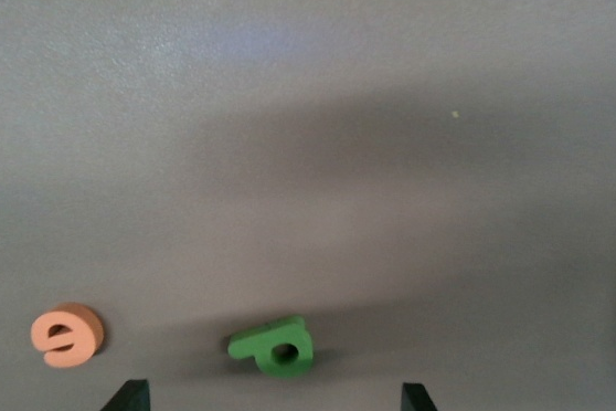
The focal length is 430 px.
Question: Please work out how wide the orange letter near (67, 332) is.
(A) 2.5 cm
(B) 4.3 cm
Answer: A

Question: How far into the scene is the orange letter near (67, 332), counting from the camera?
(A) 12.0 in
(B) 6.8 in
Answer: B

